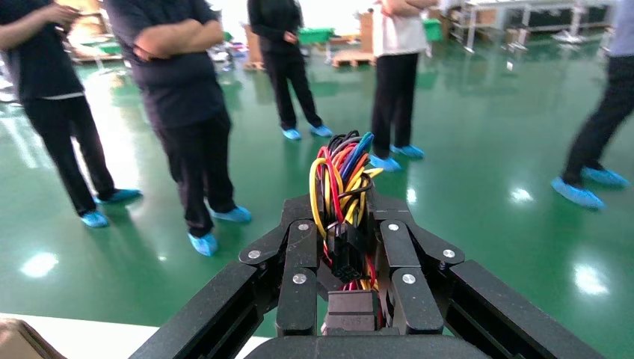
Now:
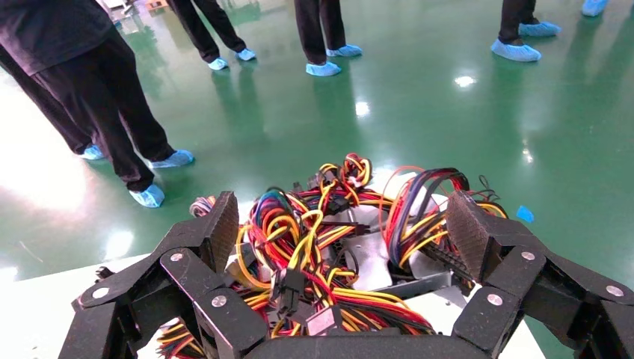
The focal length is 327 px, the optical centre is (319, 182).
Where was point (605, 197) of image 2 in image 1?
out of view
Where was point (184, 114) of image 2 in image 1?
[251, 173]
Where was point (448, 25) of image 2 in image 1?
[511, 149]
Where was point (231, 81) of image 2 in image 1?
[300, 153]
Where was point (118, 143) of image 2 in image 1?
[195, 194]
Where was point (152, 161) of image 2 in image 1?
[215, 212]
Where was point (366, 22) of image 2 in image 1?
[433, 127]
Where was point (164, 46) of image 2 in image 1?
[249, 106]
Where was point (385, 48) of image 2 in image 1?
[446, 157]
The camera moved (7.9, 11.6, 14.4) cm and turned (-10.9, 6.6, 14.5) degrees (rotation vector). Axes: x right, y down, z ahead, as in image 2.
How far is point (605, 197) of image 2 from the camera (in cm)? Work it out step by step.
Same point in image 1: out of view, so can't triangulate
Estimated depth ≈ 126.7 cm
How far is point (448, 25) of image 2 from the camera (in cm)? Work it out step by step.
Same point in image 1: (511, 149)
Lens distortion: small
Without the rotation = (511, 149) rotated by (10.9, -6.6, -14.5) degrees = (450, 46)
Shift in y = 46 − 25 = 21 px
Pixels from centre = 46 − 182 = -136 px
Depth = (focal length × move down − pixels from centre × move ahead) ÷ shift = (327 × 11.6 − (-136) × 14.4) ÷ 21 = (3793.2 − (-1958.4)) ÷ 21 = 5751.6 ÷ 21 = 273.9 cm
